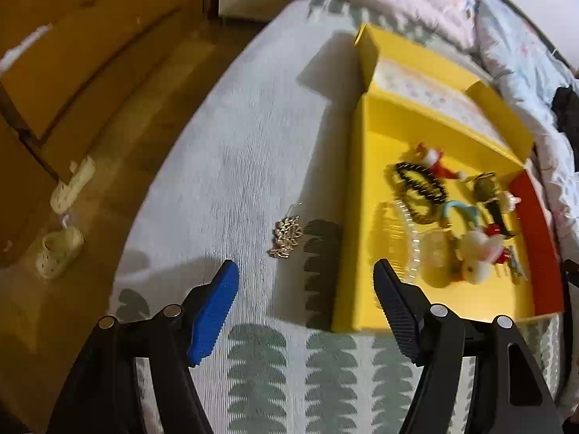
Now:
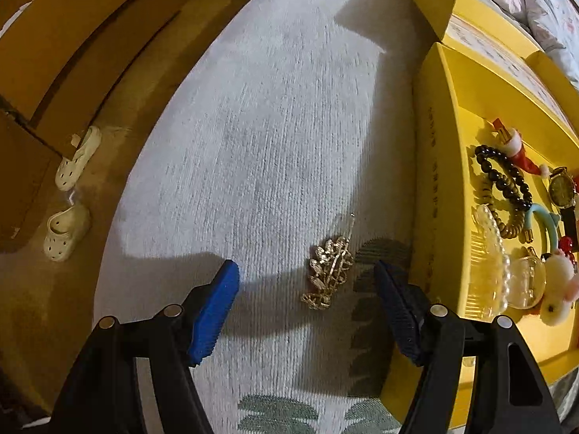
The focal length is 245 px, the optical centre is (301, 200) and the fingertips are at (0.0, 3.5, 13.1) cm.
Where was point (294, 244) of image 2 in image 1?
[266, 221]
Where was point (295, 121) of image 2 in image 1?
[267, 152]
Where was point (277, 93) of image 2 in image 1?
[255, 135]
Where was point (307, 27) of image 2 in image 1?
[276, 86]
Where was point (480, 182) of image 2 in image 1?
[400, 186]
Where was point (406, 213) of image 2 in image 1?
[339, 205]
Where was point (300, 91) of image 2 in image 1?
[270, 133]
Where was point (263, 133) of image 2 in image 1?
[247, 159]
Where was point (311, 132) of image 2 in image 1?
[276, 158]
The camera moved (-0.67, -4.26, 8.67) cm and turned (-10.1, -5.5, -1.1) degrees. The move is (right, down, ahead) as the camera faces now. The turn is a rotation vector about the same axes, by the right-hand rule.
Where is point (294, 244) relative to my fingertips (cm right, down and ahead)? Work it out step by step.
In image 1: (266, 221)
Lens distortion: small
Corrected for the turn = (266, 221) rotated by (10.1, 5.5, 1.1) degrees = (290, 177)
Shift in y = 177 - 244 = -67 px
Pixels from centre = 177 - 200 = -23 px
Depth = (focal length · move down - pixels from centre · move ahead) / shift = (245 · (-4.26) - (-23) · 8.67) / (-67) = (-1043.7 - (-199.41)) / (-67) = -844.29 / (-67) = 12.6 cm
Right of the camera = (x - centre x) · depth / focal length = (294 - 301) · 12.6 / 245 = -0.4 cm
Down from the camera = (y - centre y) · depth / focal length = (244 - 200) · 12.6 / 245 = 2.3 cm
Offset = (right, down, depth) - fingertips = (-0.4, 2.3, 12.6) - (0.0, 3.5, 13.1) = (-0.4, -1.2, -0.5) cm
Would closing now pinch that exact spot? maybe
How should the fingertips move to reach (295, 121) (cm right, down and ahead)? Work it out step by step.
In image 1: (267, 152)
Lens distortion: too large to triangulate
Estimated depth ≈ 15.2 cm
Right of the camera ≈ -0.4 cm
Down from the camera ≈ -5.1 cm
Offset = (right, down, depth) - fingertips = (-0.4, -5.1, 15.2) - (0.0, 3.5, 13.1) = (-0.4, -8.6, 2.1) cm
Would closing now pinch that exact spot? no
